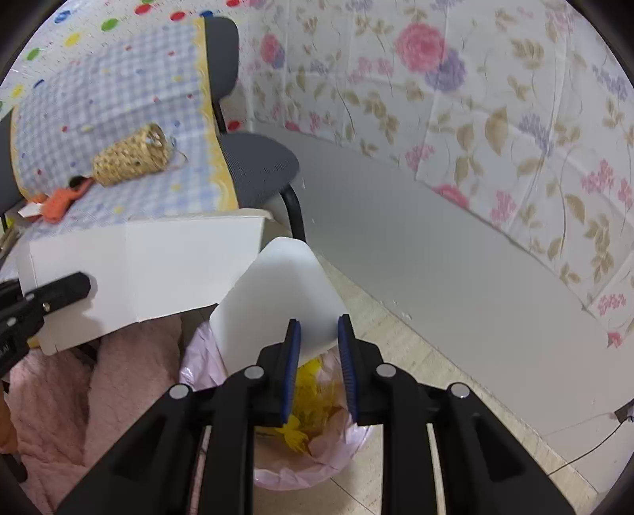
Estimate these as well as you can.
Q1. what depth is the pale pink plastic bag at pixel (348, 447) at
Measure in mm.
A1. Approximately 241 millimeters.

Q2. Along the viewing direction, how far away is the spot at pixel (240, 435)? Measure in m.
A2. Approximately 0.05 meters.

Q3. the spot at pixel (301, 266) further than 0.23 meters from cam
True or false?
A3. False.

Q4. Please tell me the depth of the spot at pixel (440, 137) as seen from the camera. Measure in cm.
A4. Approximately 36 centimeters.

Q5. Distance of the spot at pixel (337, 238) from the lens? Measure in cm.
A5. Approximately 75 centimeters.

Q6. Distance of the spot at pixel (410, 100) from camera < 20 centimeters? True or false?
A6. False.

